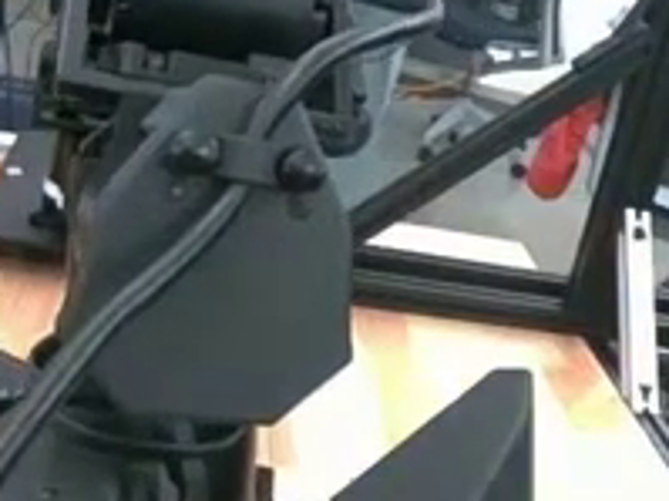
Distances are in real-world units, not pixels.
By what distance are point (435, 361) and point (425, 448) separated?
2.119ft

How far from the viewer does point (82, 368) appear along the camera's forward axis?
24.9 centimetres

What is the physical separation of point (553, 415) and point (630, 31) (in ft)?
0.874

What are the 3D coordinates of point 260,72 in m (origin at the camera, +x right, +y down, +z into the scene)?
(-0.018, -0.047, 0.299)

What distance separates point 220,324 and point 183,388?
0.053 feet

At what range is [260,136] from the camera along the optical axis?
259 millimetres

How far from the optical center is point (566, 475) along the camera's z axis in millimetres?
619

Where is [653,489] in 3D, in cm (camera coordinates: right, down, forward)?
(18.7, 14.1, 61.9)

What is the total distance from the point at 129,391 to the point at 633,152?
0.563 metres

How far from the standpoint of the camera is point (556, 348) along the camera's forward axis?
0.778 meters

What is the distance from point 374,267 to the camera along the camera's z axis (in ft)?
2.647

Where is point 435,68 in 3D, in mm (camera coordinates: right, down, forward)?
(345, -606, 3655)

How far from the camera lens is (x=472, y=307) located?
792mm

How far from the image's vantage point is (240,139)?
259 millimetres

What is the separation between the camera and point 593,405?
70.7 cm

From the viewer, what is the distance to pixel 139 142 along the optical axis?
0.882 ft
